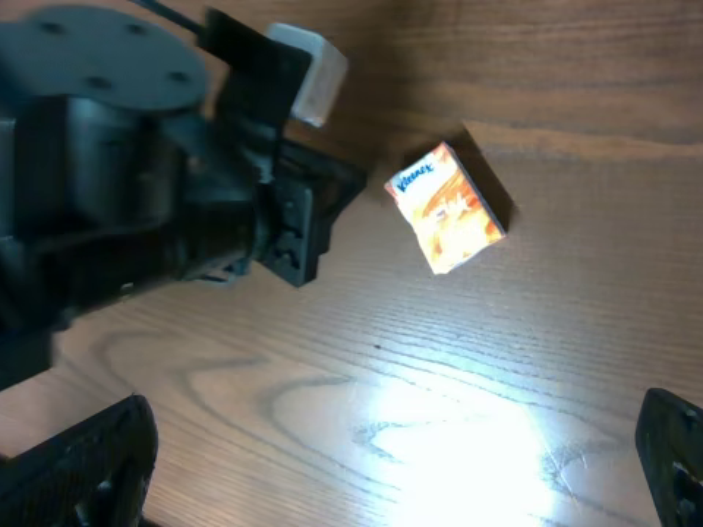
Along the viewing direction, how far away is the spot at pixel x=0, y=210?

16.0 cm

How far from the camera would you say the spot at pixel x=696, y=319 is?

27.2 cm

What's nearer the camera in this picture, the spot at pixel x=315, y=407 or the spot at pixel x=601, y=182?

the spot at pixel x=601, y=182

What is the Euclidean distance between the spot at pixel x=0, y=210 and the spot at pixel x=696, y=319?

34.5 cm

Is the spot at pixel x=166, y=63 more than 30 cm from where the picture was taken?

no

